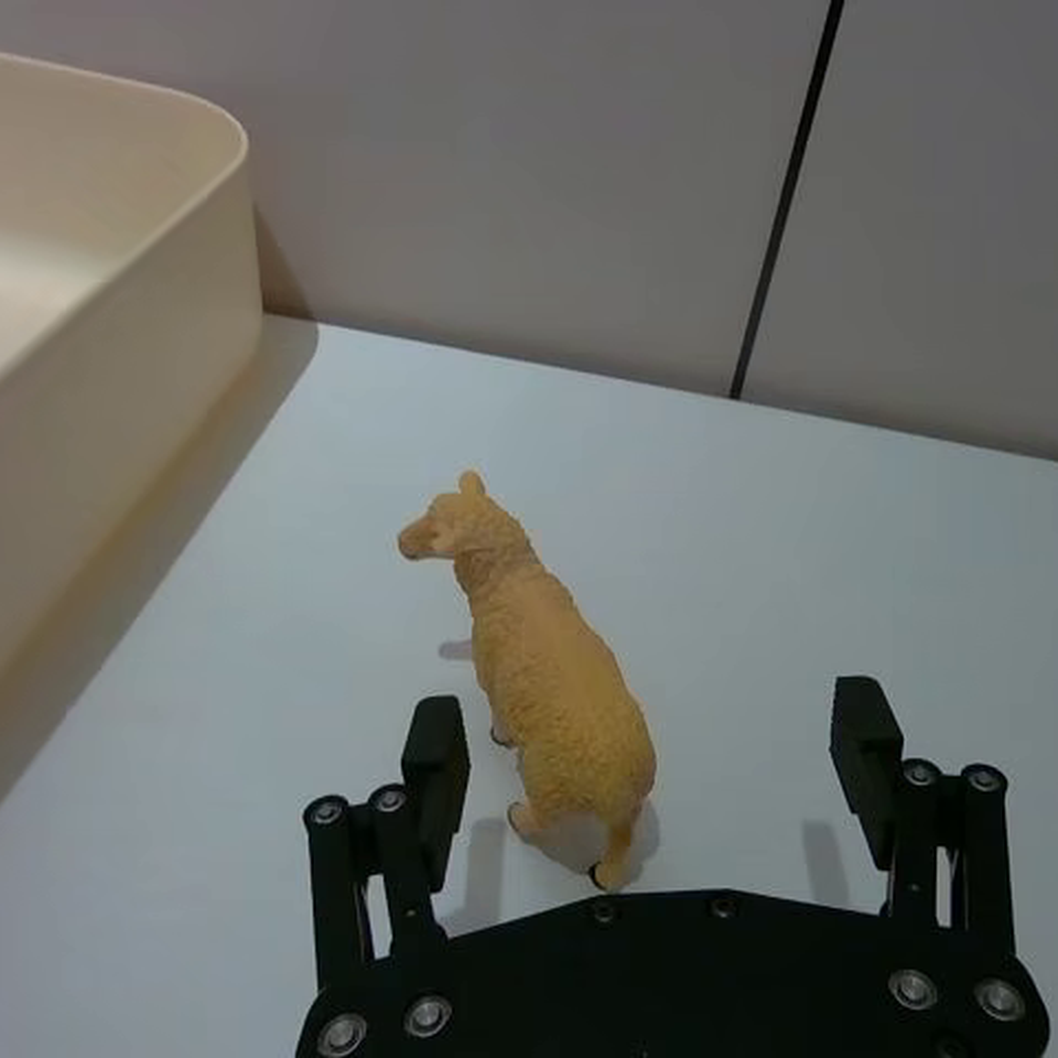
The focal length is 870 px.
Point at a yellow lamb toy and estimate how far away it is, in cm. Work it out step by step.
Location: (549, 688)
Opposite edges: (487, 702), (611, 652)
Span in the image = √((611 − 487)² + (702 − 652)²) = 134 px
Physical span ≈ 3.0 cm
Depth = focal length × physical span / span in the image = 870 × 3.0 / 134 = 19.5 cm
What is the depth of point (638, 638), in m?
0.263
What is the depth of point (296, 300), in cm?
34.6
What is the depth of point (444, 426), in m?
0.310
